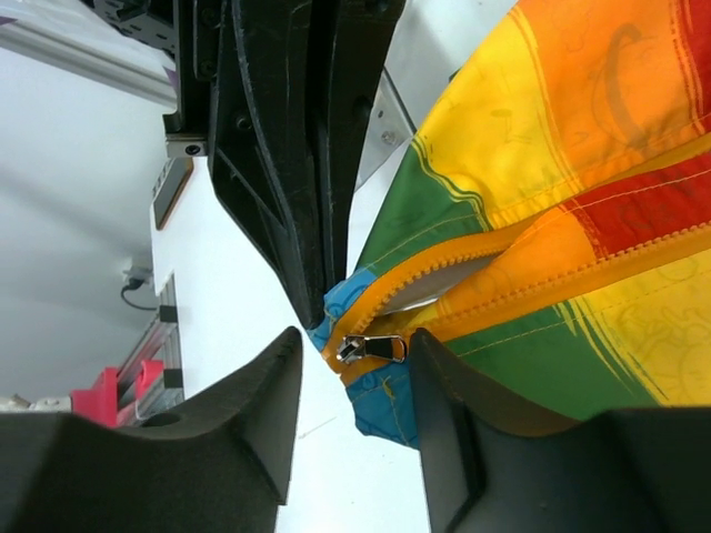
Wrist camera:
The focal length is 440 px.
The lateral move that lines the hand up with the silver zipper slider located at x=373, y=348 is 0.6 cm to the right.
